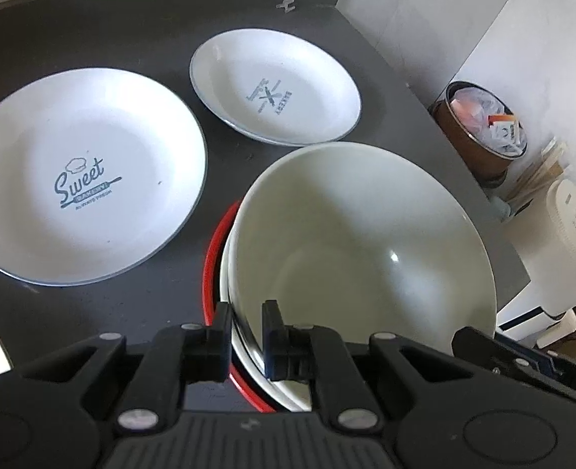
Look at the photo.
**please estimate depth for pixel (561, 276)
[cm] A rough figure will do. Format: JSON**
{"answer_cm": 49}

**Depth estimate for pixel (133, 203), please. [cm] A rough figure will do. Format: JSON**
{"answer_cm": 28}

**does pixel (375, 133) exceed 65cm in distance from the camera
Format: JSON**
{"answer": false}

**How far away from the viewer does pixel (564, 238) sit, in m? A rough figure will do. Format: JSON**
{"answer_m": 0.47}

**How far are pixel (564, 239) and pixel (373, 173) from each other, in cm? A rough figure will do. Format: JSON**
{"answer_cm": 47}

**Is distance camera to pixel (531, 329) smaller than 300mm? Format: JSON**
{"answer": false}

